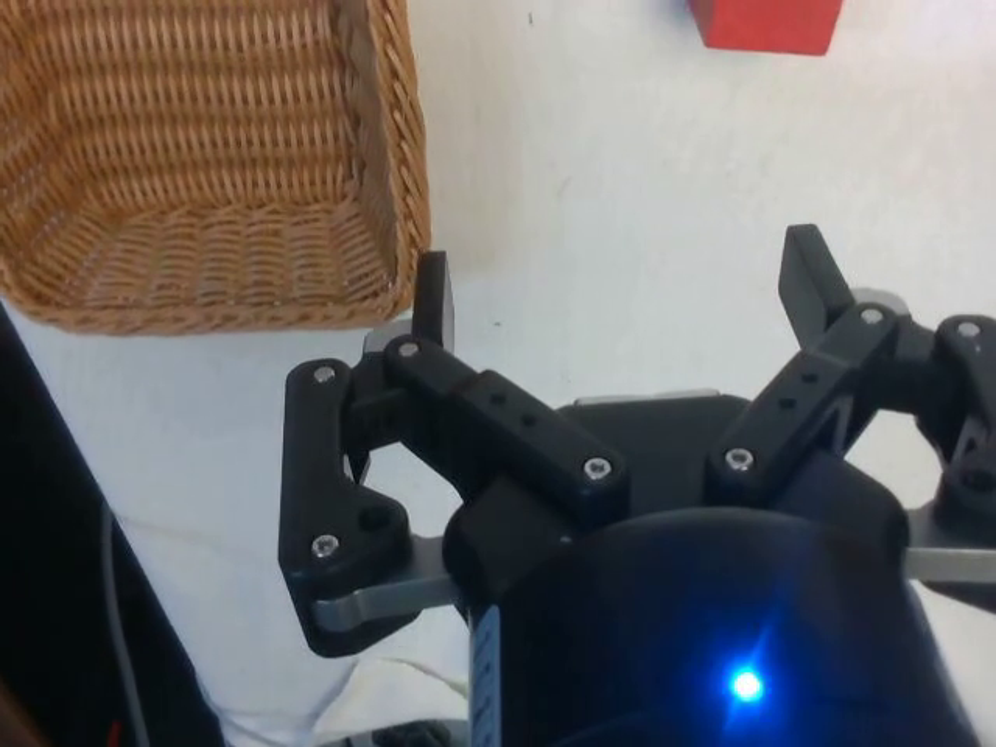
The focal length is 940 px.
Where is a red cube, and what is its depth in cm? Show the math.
Location: (797, 27)
Edge pixels: (699, 27), (833, 27)
Apparent size = 833 - 699 = 134 px
Actual size ≈ 5.0 cm
Distance = focal length · actual size / apparent size = 940 · 5.0 / 134 = 35.1 cm
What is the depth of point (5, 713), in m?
0.900
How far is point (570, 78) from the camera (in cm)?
43.0
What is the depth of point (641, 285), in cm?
51.2
